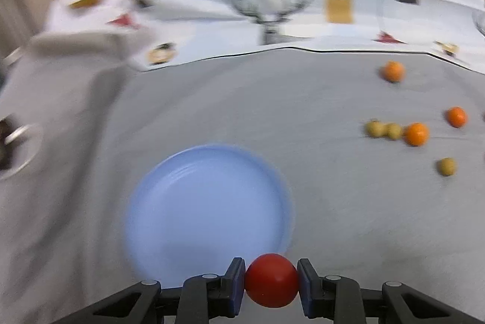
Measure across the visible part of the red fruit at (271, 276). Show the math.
Real size ≈ 2.7 cm
Endpoints: (271, 253), (271, 308)
Size in the image = 308 - 253 = 55 px
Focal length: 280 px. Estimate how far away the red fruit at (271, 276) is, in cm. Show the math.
Distance from the camera = focal length × real size / size in the image = 280 × 2.7 / 55 = 13.7 cm
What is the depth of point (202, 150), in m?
0.355
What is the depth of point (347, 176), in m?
0.362
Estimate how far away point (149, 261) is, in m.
0.298
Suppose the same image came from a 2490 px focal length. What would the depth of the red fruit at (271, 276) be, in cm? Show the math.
Distance from the camera = focal length × real size / size in the image = 2490 × 2.7 / 55 = 122.2 cm
